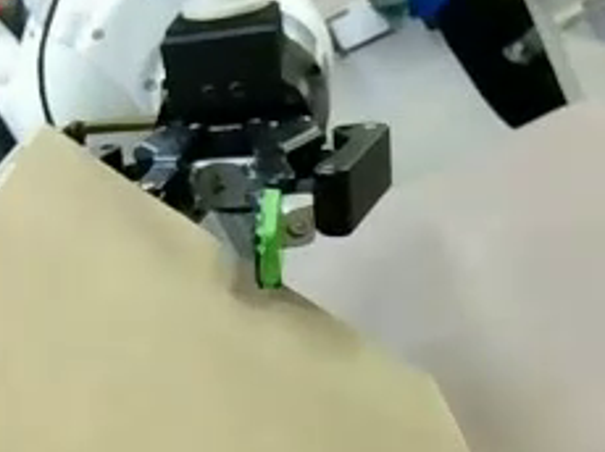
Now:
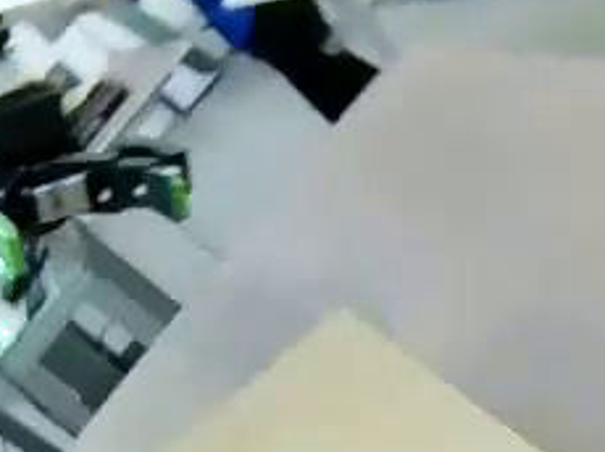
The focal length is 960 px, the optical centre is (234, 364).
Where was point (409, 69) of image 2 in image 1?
[592, 114]
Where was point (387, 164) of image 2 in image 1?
[532, 203]
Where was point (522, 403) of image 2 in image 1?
out of view
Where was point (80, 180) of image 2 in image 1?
moved
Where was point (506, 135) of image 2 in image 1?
out of view
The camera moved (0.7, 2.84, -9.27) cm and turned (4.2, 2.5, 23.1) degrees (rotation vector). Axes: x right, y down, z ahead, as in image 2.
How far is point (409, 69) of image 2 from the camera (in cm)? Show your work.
Same point in image 1: (592, 114)
Lens distortion: too large to triangulate
Depth by eye ≈ 86.0 cm
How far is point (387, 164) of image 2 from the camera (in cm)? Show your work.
Same point in image 1: (532, 203)
Lens distortion: too large to triangulate
Depth by eye ≈ 76.9 cm
